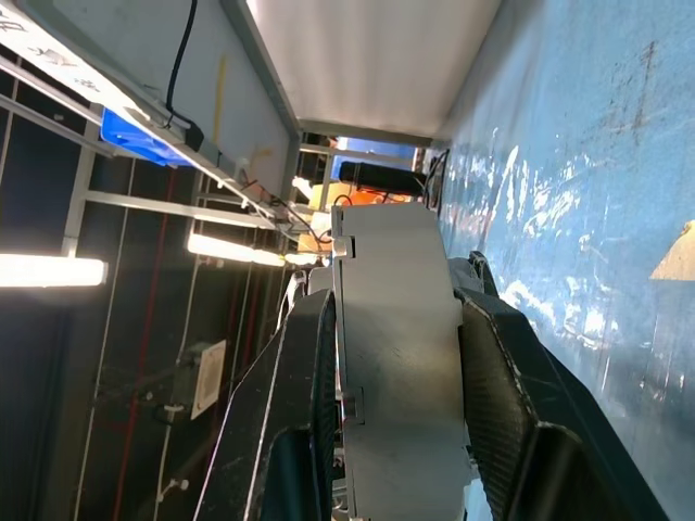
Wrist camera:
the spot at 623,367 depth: 0.16 meters.
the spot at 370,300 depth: 0.09 meters.
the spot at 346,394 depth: 0.09 meters.
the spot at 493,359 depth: 0.07 meters.
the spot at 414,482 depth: 0.09 meters.
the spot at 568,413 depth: 0.06 meters.
